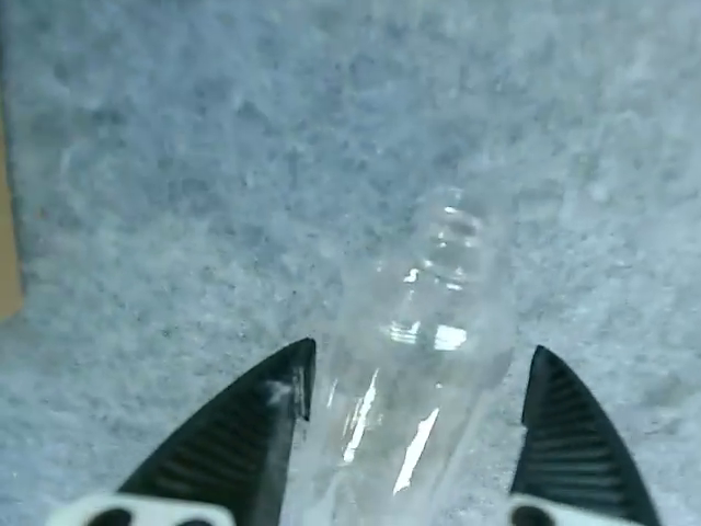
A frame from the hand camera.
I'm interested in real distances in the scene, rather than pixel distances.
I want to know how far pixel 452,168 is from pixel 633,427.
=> The direct distance between pixel 452,168 and pixel 633,427 works out to 10.2 centimetres.
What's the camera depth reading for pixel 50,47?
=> Pixel 50,47 has a depth from the camera of 11.3 centimetres.
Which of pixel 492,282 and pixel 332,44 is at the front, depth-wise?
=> Of pixel 492,282 and pixel 332,44, the lower depth value goes to pixel 332,44.
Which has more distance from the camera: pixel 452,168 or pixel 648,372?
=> Depth comparison of pixel 648,372 and pixel 452,168: the farther is pixel 648,372.
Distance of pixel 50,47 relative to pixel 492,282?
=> Measured point to point, pixel 492,282 and pixel 50,47 are 12.0 centimetres apart.
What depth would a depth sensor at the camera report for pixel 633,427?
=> From the viewpoint of this photo, pixel 633,427 is 15.2 centimetres away.
